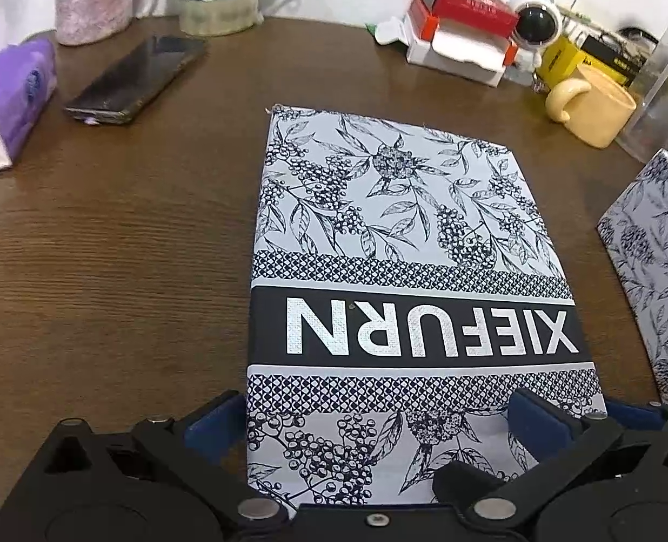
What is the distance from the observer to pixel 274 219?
16.7 centimetres

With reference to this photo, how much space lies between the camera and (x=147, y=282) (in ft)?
0.68

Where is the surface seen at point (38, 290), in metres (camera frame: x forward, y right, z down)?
(0.191, -0.177, 0.008)

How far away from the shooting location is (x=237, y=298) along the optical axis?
0.697 feet

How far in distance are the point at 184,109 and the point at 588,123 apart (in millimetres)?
435

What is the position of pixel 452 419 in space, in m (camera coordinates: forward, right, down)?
(0.135, 0.042, 0.054)

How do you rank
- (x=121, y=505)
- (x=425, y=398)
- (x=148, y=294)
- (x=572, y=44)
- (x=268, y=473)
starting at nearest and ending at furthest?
(x=121, y=505) → (x=268, y=473) → (x=425, y=398) → (x=148, y=294) → (x=572, y=44)

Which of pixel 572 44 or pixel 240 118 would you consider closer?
pixel 240 118

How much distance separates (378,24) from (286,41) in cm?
14.5

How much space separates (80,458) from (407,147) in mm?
206

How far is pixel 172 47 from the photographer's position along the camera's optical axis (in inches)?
13.57

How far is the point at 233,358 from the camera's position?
0.633 feet

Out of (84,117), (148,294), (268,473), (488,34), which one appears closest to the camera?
(268,473)

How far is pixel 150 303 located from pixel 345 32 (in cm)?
41.1

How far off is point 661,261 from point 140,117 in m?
0.42

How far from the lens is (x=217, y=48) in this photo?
0.37m

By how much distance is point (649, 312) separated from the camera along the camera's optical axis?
0.782 feet

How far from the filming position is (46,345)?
175mm

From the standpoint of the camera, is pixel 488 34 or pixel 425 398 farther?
pixel 488 34

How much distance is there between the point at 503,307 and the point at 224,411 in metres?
0.12

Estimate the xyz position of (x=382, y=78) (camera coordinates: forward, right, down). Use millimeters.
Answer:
(379, 46, -199)

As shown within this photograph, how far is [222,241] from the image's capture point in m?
0.23
